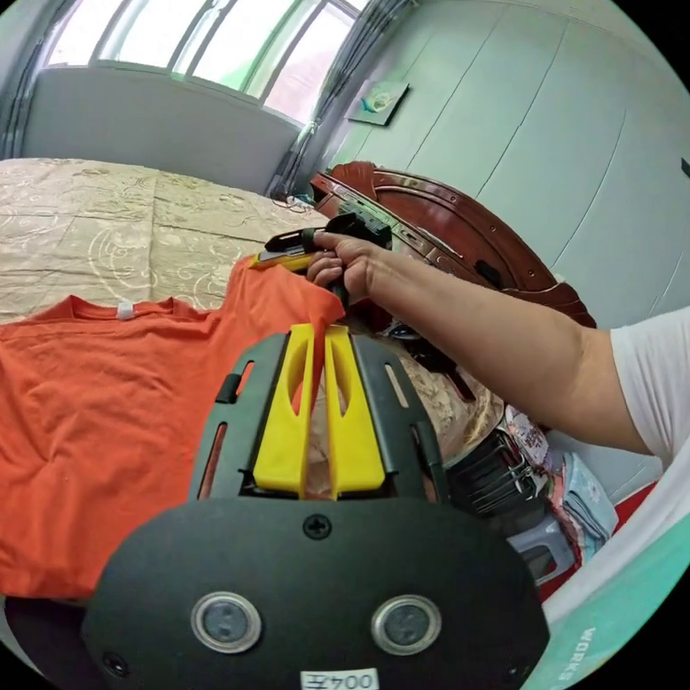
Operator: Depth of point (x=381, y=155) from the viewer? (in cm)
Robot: I'd estimate 178.7 cm.
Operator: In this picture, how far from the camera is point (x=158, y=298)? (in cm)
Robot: Looks like 50.2 cm.
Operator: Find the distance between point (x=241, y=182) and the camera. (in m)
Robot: I'd say 2.087 m.
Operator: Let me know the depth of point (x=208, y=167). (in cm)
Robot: Roughly 178.2 cm from the viewpoint.
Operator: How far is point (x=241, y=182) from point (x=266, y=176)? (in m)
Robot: Close to 0.282 m.
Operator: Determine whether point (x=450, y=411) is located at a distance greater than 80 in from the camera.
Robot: no
